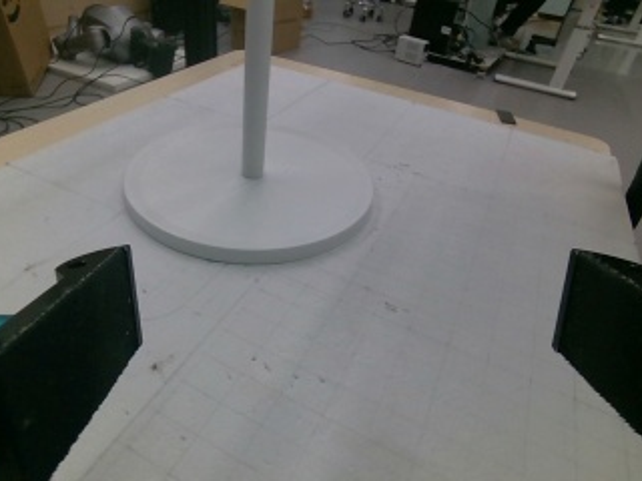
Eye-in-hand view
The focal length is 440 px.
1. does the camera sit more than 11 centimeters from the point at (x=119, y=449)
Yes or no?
Yes.
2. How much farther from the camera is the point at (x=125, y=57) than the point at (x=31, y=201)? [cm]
That's about 193.2 centimeters.
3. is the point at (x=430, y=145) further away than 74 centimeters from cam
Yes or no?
No.
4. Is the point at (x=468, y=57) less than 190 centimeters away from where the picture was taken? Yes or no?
No.
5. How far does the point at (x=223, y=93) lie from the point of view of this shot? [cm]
That's 55.5 centimeters.
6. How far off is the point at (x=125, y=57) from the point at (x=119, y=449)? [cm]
About 251.2 centimeters apart.
